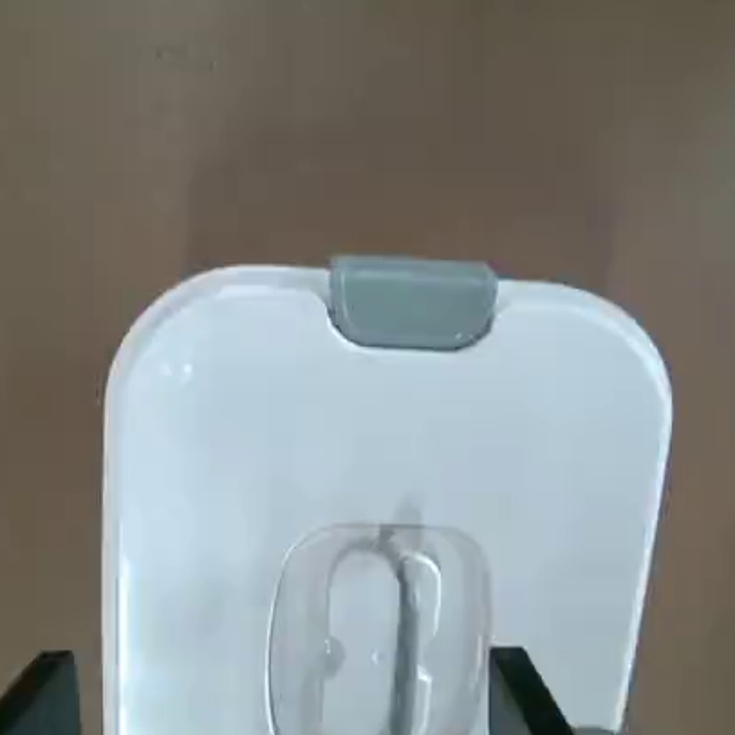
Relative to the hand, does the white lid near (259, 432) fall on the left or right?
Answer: left
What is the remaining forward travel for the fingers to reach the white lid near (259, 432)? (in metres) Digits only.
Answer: 0.120
